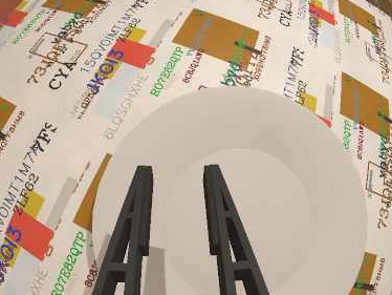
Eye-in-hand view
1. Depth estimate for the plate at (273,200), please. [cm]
Around 18.2 cm.
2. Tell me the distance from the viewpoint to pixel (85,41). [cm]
Around 21.7 cm.
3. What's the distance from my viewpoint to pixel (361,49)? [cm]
Around 26.3 cm.
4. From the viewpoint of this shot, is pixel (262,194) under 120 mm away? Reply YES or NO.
NO.
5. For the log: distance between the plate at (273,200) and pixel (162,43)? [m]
Around 0.175 m.
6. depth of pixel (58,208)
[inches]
Around 6.5 in.
